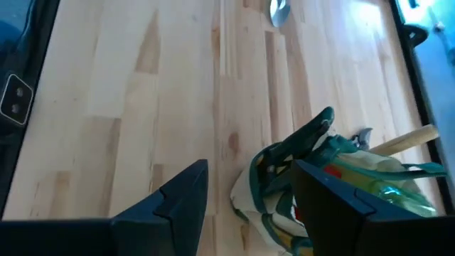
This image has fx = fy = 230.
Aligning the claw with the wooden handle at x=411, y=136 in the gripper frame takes 201mm right and 47mm down.
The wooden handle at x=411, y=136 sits 255mm from the gripper's fingertips.
